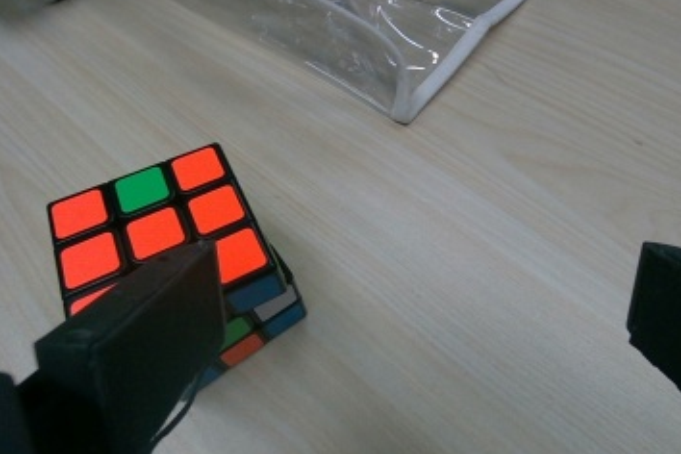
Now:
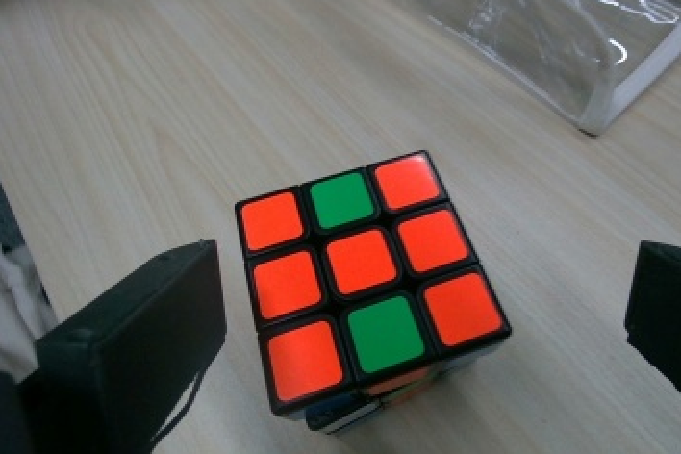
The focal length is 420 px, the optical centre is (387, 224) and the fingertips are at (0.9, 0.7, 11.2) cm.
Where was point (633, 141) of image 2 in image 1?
[437, 125]
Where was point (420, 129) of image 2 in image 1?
[258, 137]
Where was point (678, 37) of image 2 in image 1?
[467, 39]
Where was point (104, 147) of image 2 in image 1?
out of view
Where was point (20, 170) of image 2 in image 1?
out of view
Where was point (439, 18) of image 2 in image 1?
[269, 39]
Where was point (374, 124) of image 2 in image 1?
[216, 137]
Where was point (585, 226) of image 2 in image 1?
[398, 196]
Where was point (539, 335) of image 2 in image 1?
[359, 288]
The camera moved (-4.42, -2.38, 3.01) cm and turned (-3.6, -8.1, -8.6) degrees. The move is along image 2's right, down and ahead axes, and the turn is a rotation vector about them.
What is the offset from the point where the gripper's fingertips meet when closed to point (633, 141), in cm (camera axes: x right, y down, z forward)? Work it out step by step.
Match in image 1: (437, 125)
Lens distortion: small
Corrected for the turn = (437, 125) rotated by (3.6, 8.1, 8.6) degrees = (517, 107)
Shift in x = 517 - 633 = -116 px
Pixels from centre = 517 - 387 = 130 px
Depth = (focal length · move right - pixels from centre · move ahead) / shift = (420 · (-4.42) - 130 · 3.01) / (-116) = (-1856.4 - 391.3) / (-116) = -2247.7 / (-116) = 19.4 cm
Right of the camera ≈ 11.5 cm
Down from the camera ≈ -3.9 cm
Offset = (right, down, depth) - fingertips = (11.5, -3.9, 19.4) - (0.9, 0.7, 11.2) = (10.6, -4.6, 8.2) cm
Between the fingers? no
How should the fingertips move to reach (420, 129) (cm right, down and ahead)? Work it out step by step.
Match in image 1: (258, 137)
Lens distortion: small
Corrected for the turn = (258, 137) rotated by (3.6, 8.1, 8.6) degrees = (335, 98)
Shift in x = 335 - 420 = -85 px
Pixels from centre = 335 - 387 = -52 px
Depth = (focal length · move right - pixels from centre · move ahead) / shift = (420 · (-4.42) - (-52) · 3.01) / (-85) = (-1856.4 - (-156.52)) / (-85) = -1699.88 / (-85) = 20.0 cm
Right of the camera = (x - centre x) · depth / focal length = (420 - 387) · 20.0 / 420 = 1.6 cm
Down from the camera = (y - centre y) · depth / focal length = (129 - 224) · 20.0 / 420 = -4.5 cm
Offset = (right, down, depth) - fingertips = (1.6, -4.5, 20.0) - (0.9, 0.7, 11.2) = (0.7, -5.2, 8.8) cm
Between the fingers? no
